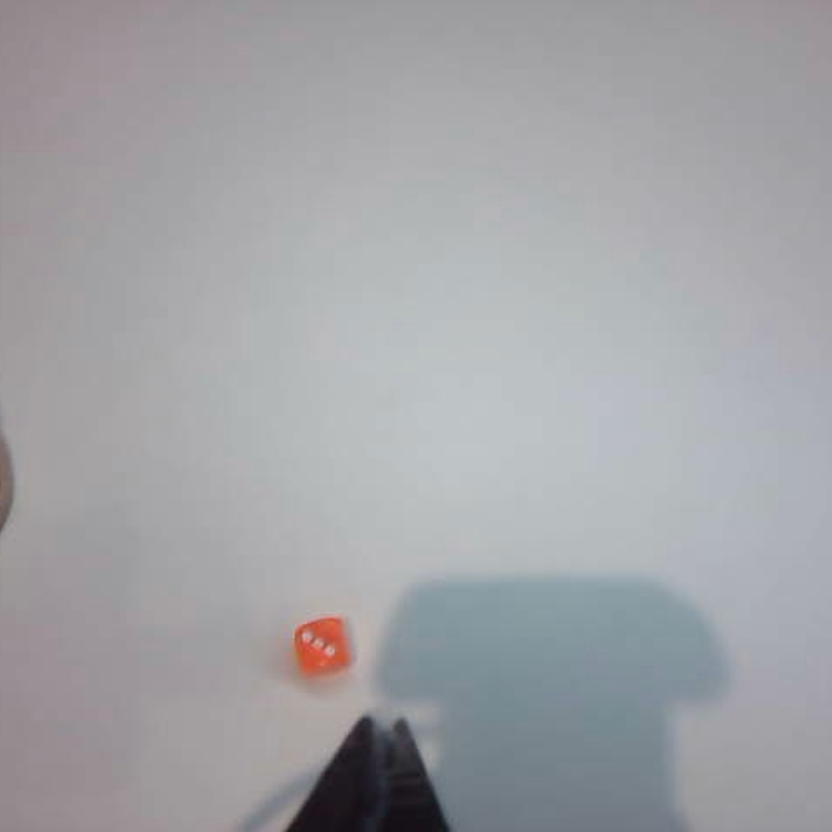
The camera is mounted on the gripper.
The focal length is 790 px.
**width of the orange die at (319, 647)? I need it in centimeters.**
1.4

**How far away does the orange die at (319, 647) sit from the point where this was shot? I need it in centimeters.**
19.5

